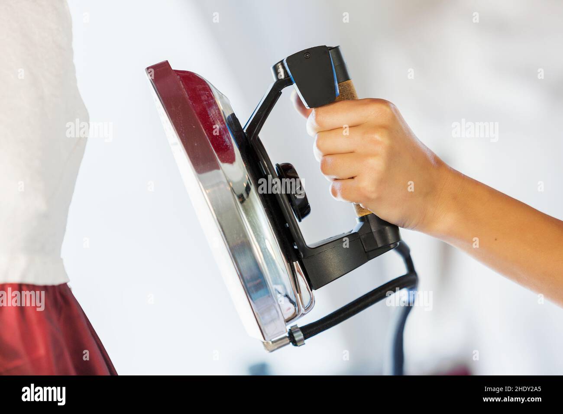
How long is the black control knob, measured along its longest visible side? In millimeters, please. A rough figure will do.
46

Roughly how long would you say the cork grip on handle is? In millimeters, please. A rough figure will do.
108

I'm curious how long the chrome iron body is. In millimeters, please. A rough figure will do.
211

